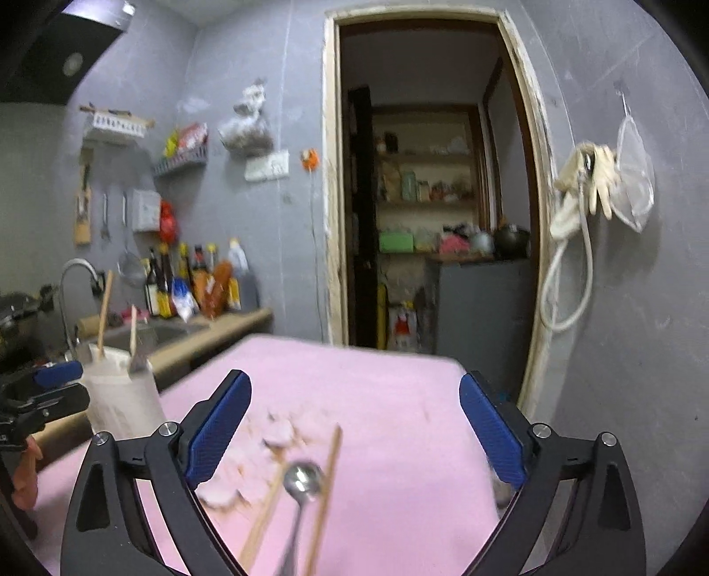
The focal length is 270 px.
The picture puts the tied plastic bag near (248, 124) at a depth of 73.8 centimetres.
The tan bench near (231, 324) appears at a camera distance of 77.6 centimetres.
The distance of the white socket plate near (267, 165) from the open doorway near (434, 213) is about 148.8 centimetres.
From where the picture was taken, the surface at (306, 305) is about 91.2 centimetres away.
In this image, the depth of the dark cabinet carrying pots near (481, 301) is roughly 112.0 centimetres.
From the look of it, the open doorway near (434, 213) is 197.7 centimetres from the camera.
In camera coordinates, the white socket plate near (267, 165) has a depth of 83.4 centimetres.
